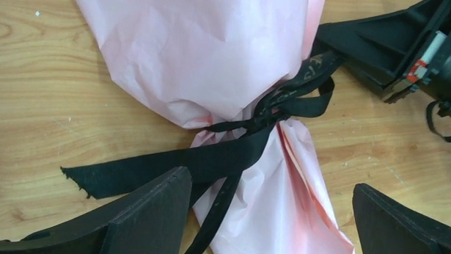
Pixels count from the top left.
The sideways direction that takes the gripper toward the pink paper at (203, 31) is left.
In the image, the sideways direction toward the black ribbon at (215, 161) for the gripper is left.
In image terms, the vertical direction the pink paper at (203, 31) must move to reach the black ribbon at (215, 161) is down.
